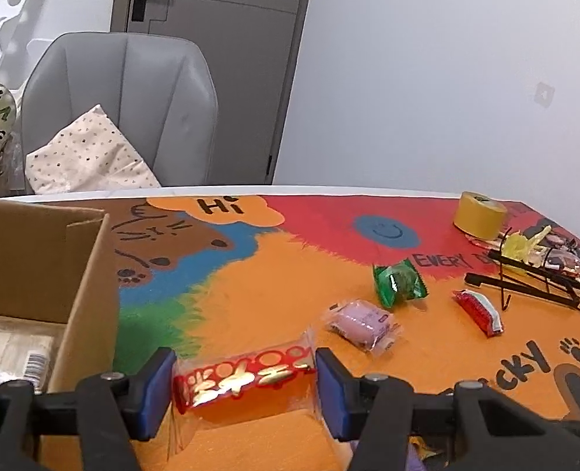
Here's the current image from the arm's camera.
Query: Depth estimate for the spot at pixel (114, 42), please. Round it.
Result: Approximately 94 centimeters.
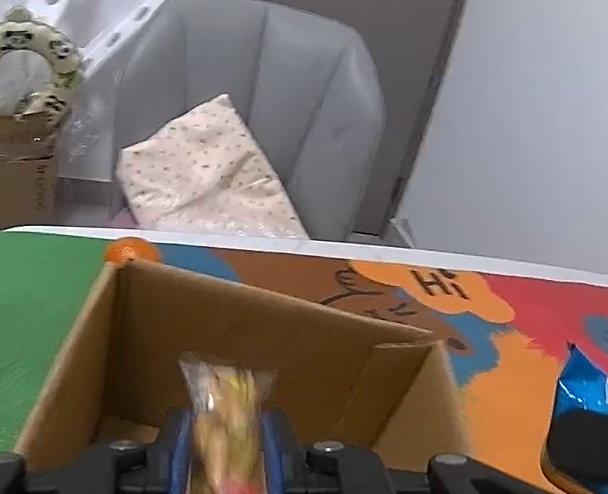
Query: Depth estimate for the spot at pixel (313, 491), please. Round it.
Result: Approximately 10 centimeters.
